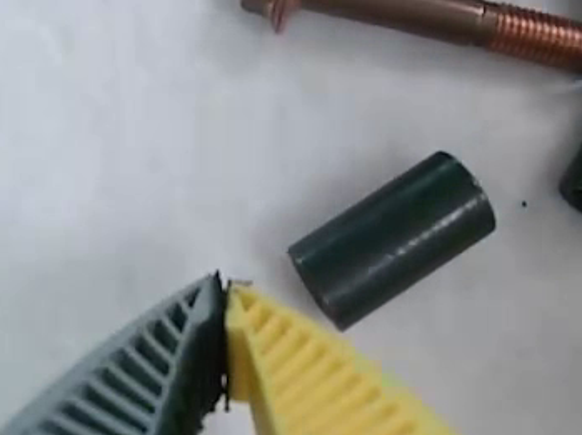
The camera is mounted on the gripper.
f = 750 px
Compute the real length of the loose sleeve. Report lengths in centimeters. Just the number.

3.6

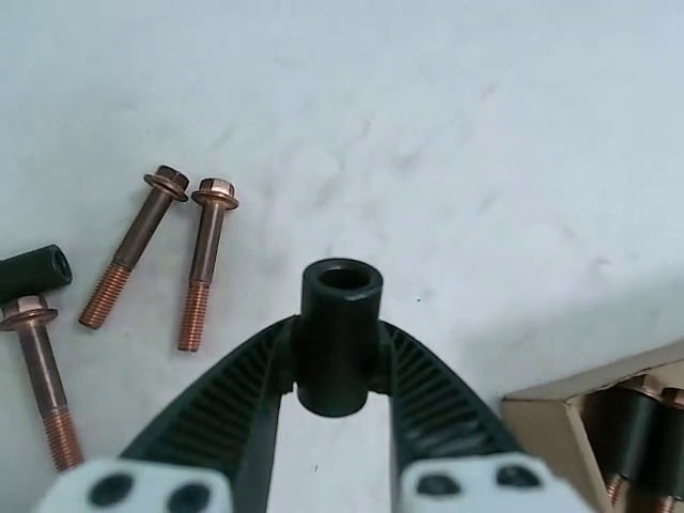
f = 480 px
Compute the real length of the black sleeve. Report lengths in centimeters. Just the number.

4.2

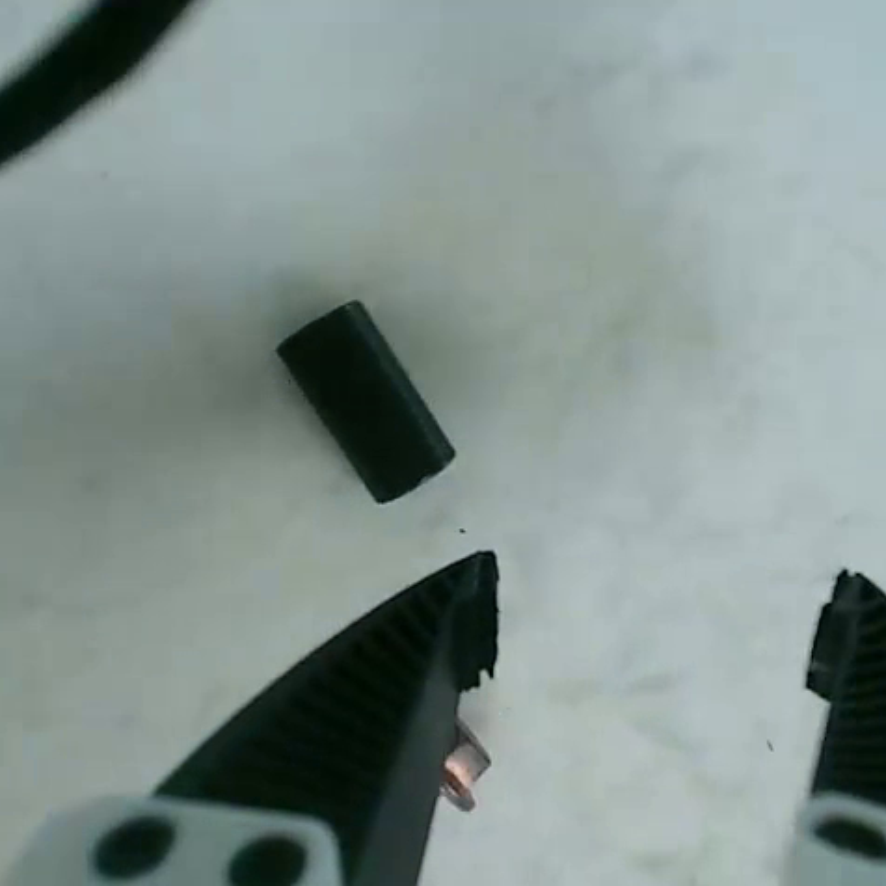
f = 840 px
Compute the real length of the short black sleeve. Report lengths in centimeters. Just the number.

3.5

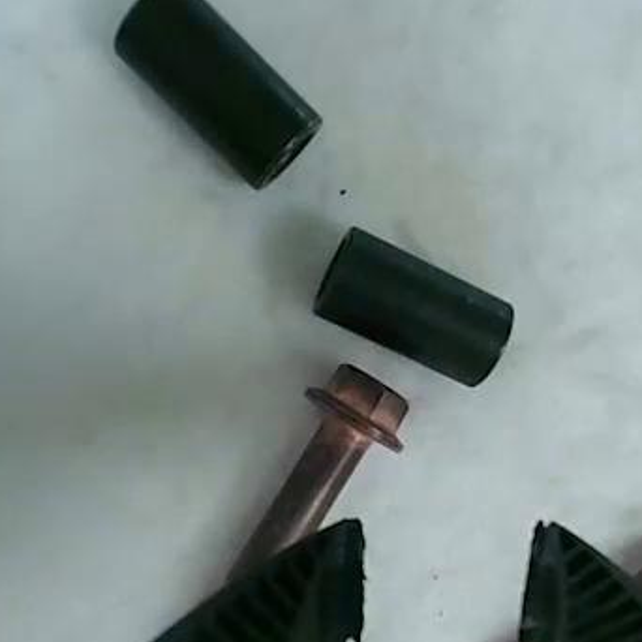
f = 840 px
Compute the real length of the sleeve. Report lengths in centimeters. Just the number.

3.4

